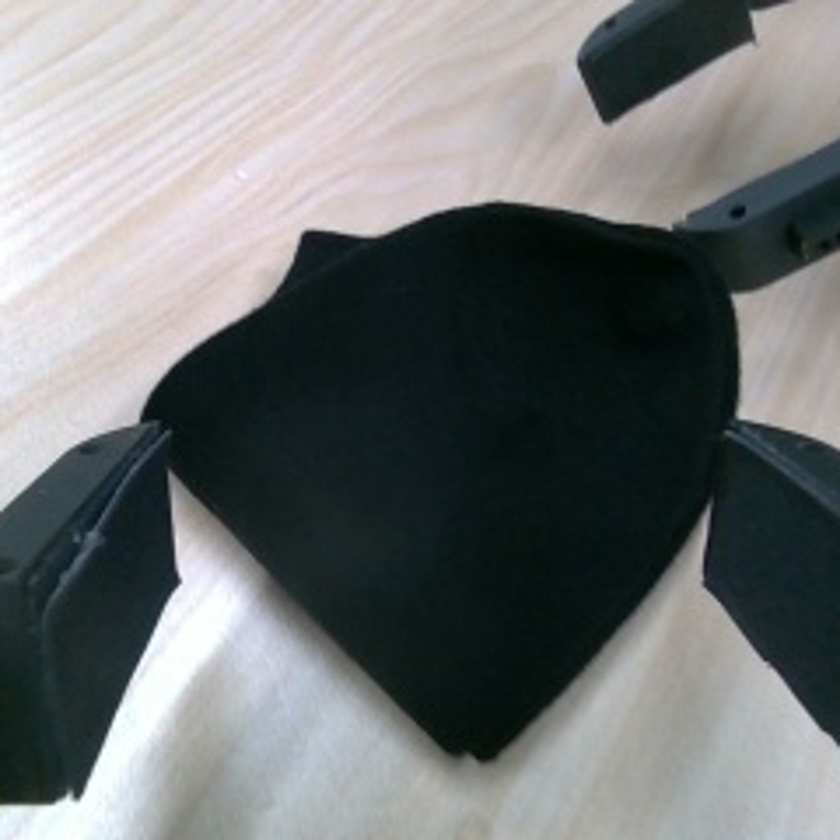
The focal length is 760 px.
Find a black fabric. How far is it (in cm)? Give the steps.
Pixel: (453, 414)
Edge pixels: (298, 597), (664, 231)
Span in the image = sqrt((664 - 298)^2 + (597 - 231)^2) = 518 px
True span ≈ 9.6 cm
Distance = focal length * true span / span in the image = 760 * 9.6 / 518 = 14.1 cm
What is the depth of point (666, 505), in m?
0.13
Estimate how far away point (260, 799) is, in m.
0.12
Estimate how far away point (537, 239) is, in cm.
14.8
